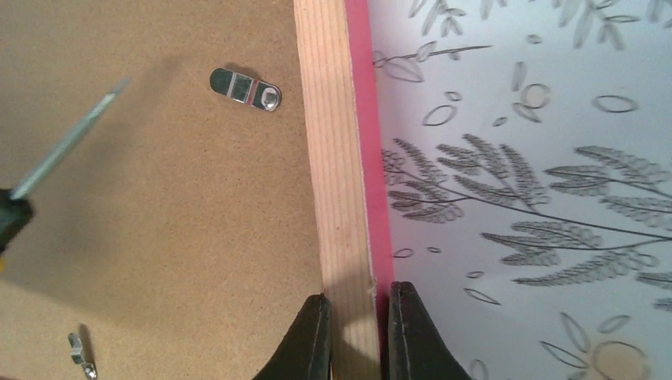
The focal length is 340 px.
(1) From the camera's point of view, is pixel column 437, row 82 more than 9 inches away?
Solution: Nope
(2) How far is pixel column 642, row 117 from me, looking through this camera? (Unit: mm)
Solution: 76 millimeters
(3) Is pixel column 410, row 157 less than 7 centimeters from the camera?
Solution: Nope
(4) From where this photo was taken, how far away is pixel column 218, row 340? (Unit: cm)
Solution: 12.0 centimeters
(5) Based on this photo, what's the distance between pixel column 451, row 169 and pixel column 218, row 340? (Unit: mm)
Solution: 98 millimeters
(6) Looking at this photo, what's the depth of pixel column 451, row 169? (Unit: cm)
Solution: 9.3 centimeters
